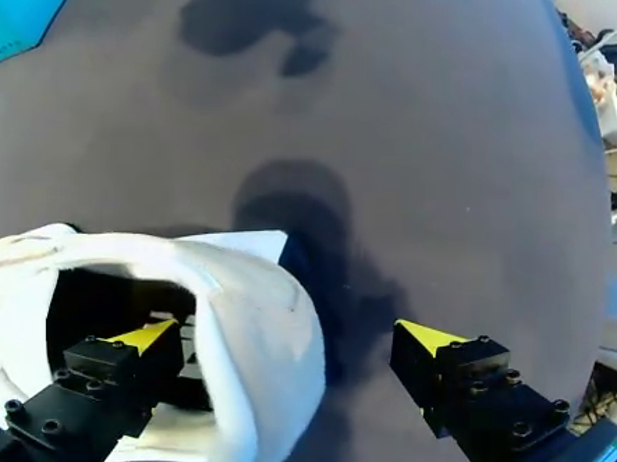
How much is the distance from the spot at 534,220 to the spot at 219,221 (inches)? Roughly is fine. Somewhere around 9 in.
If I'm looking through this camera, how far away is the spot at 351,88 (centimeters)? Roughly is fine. Depth: 18 cm.
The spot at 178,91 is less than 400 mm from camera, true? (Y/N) Y
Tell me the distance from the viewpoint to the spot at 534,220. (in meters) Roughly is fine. It's 0.19 m away.
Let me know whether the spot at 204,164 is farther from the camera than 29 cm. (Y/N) N
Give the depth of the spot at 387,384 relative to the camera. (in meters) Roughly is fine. It's 0.17 m away.
